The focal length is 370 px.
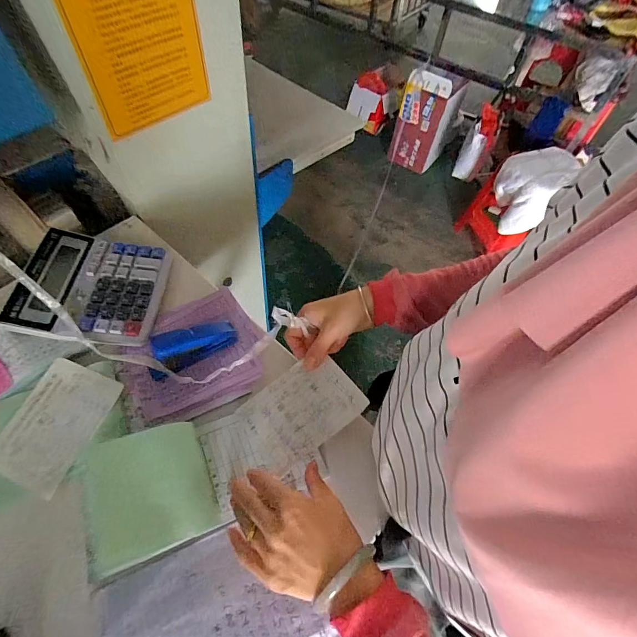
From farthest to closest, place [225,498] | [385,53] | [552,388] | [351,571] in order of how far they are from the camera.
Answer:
1. [385,53]
2. [225,498]
3. [351,571]
4. [552,388]

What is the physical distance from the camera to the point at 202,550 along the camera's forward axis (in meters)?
0.35

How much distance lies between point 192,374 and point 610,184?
1.381 ft

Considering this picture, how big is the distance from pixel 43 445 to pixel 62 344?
4.65 inches

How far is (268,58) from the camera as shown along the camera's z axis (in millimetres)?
2399

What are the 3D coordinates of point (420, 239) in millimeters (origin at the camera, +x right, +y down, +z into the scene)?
(514, -396, 1869)

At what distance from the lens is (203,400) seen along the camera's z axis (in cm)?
42.1

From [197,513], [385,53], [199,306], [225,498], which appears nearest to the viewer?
[197,513]

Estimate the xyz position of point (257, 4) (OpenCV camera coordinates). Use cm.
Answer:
(-34.9, -179.4, 212.8)

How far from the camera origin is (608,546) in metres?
0.13

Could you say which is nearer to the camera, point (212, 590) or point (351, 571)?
point (351, 571)

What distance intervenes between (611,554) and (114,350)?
18.83 inches

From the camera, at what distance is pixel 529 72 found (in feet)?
7.38

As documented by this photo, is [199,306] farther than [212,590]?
Yes

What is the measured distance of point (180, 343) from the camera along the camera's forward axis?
1.392 feet

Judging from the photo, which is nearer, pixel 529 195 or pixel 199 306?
pixel 199 306

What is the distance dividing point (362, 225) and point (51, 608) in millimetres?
1735

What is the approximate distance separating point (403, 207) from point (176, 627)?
6.087 ft

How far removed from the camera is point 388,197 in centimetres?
186.5

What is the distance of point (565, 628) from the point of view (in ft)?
0.45

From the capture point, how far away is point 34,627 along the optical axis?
1.026 feet

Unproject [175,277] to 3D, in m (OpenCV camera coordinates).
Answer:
(-0.198, -0.056, 0.502)

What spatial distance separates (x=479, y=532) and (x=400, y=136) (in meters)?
2.04
